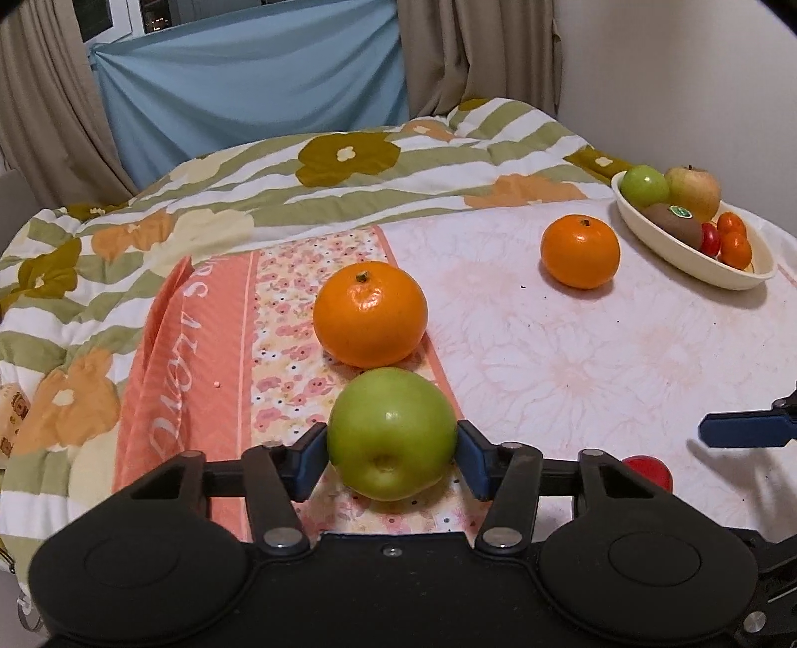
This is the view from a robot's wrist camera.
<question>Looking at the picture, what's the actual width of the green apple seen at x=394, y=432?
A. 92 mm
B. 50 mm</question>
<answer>B</answer>
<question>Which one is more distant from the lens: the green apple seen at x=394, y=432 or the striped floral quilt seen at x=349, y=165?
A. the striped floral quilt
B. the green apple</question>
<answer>A</answer>
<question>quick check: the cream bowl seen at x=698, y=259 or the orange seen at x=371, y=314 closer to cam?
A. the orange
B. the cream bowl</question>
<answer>A</answer>
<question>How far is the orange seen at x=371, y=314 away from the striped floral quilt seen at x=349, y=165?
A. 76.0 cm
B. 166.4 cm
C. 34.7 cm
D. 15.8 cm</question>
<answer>A</answer>
